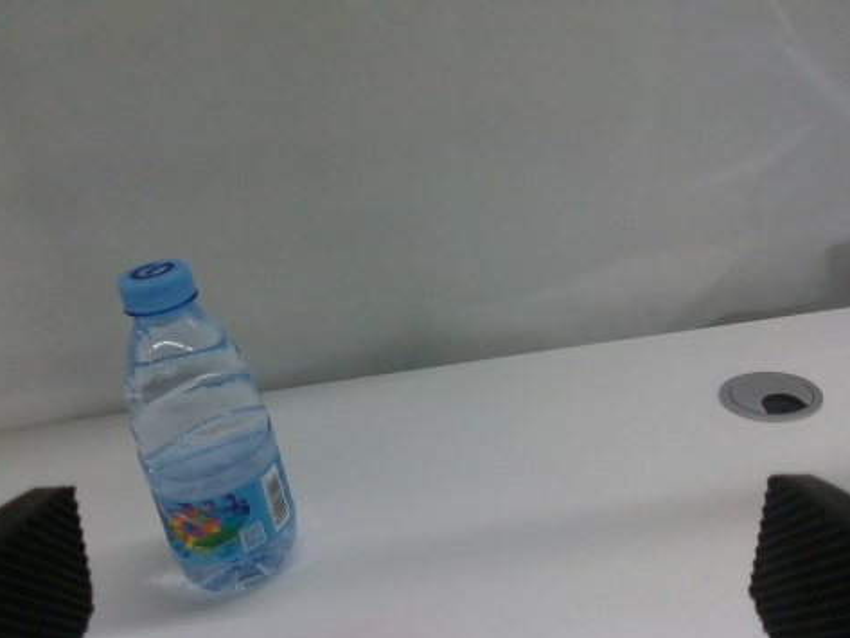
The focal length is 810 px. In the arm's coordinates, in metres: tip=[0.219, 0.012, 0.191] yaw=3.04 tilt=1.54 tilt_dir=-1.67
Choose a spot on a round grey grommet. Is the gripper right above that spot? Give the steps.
Round grey grommet: at (770, 396)
Going straight down, the gripper lands: below the picture
Offset right in the picture ≈ 0.196 m
Offset up in the picture ≈ 0.344 m
Picture right, in the arm's axes = (cos(yaw), sin(yaw)) = (cos(3.04), sin(3.04)) = (-0.995, 0.101)
Picture up, in the arm's axes = (-sin(yaw), cos(yaw)) = (-0.101, -0.995)
Move = offset right * picture right + offset up * picture up = 0.196 * (-0.995, 0.101) + 0.344 * (-0.101, -0.995) = (-0.230, -0.322) m
Target = tip + move = (0.219, 0.012) + (-0.230, -0.322) = (-0.011, -0.310) m
Length of the move = sqrt((-0.230)^2 + (-0.322)^2) = 0.396 m
Lined up (within 0.02 m)? 0.396 >= 0.02, so no
